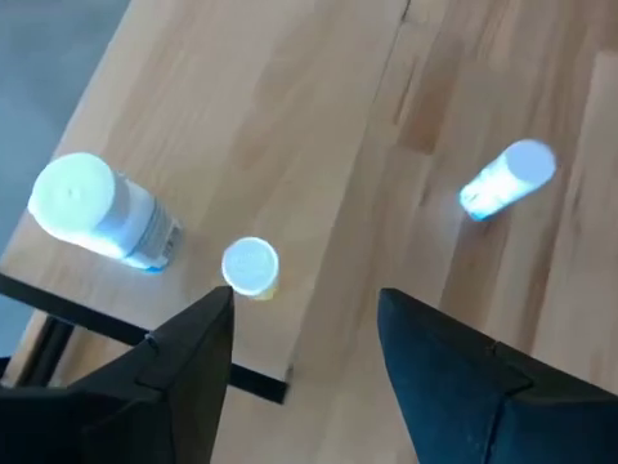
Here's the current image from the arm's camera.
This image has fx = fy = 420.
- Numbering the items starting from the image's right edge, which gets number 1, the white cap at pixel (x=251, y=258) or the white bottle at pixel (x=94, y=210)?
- The white cap.
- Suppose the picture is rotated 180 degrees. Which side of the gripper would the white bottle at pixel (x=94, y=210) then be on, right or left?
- Right.
